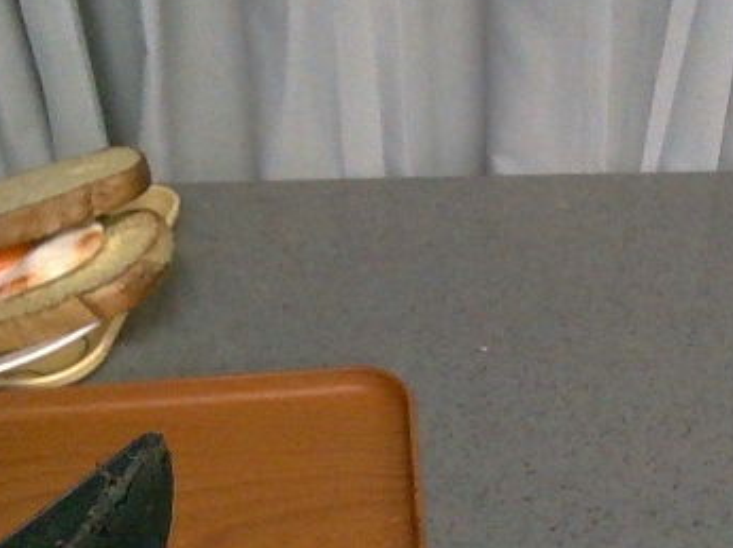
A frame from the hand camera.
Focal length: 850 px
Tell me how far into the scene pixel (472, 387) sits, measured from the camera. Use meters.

0.469 metres

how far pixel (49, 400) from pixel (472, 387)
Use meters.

0.232 metres

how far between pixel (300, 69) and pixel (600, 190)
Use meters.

0.247 metres

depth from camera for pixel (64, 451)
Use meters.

0.454 metres

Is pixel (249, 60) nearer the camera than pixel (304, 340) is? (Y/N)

N

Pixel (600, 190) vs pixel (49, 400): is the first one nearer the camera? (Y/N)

N

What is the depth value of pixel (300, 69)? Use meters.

0.626 metres

